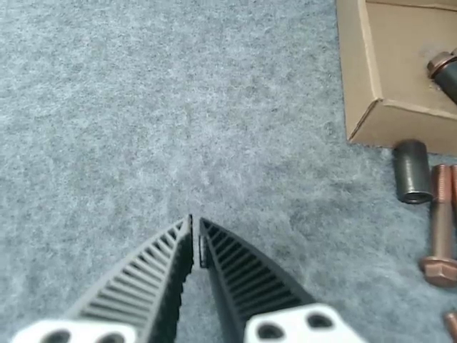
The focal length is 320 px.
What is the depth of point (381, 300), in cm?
16.1
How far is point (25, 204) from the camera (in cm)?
18.2
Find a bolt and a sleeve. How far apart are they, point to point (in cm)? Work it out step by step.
Bolt: pixel (440, 229), depth ≈ 16.4 cm
Sleeve: pixel (412, 171), depth ≈ 17.6 cm
Gap across the image ≈ 3.0 cm
Depth gap = 17.6 - 16.4 = 1.2 cm
Total distance = √(gap across the image² + depth gap²) = √(3.0² + 1.2²) = 3.2 cm
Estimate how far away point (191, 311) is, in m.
0.159
